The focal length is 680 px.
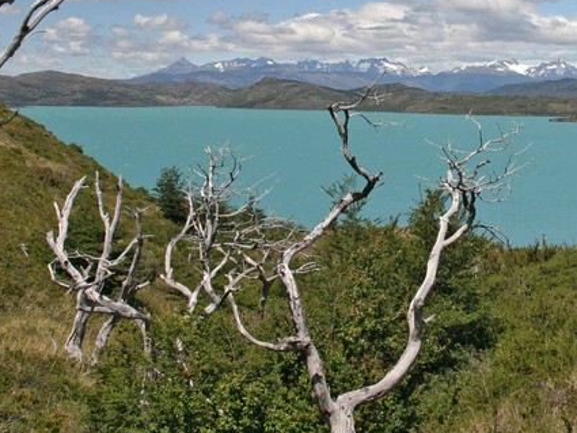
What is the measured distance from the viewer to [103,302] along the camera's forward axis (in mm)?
14450

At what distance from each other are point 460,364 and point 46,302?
11.6 m

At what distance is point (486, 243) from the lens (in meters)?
20.4

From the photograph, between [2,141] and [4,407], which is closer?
[4,407]

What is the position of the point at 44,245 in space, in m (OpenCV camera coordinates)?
(-7.56, 0.77, 24.01)

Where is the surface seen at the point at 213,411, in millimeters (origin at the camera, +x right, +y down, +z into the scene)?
(-873, 2513, 9630)

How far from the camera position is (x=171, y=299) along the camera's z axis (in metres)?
25.8

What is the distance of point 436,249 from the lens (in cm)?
855

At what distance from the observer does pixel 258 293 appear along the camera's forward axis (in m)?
23.5

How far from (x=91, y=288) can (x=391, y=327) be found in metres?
7.04

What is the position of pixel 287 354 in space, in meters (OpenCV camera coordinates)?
(0.06, 1.90, 9.94)

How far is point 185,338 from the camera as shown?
470 inches

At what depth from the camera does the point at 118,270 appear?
81.9ft

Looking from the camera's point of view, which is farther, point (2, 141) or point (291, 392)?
point (2, 141)

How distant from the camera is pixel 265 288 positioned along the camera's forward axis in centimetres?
1359

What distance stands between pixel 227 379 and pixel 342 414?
1917 millimetres

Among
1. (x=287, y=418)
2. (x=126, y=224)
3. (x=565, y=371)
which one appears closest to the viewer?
(x=287, y=418)

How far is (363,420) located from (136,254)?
8181mm

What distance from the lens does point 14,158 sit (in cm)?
3104

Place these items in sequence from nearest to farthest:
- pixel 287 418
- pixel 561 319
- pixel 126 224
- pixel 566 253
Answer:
pixel 287 418 → pixel 561 319 → pixel 566 253 → pixel 126 224

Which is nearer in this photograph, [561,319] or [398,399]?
[398,399]

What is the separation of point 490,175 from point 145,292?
18.4 m

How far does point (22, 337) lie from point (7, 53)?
1290 cm
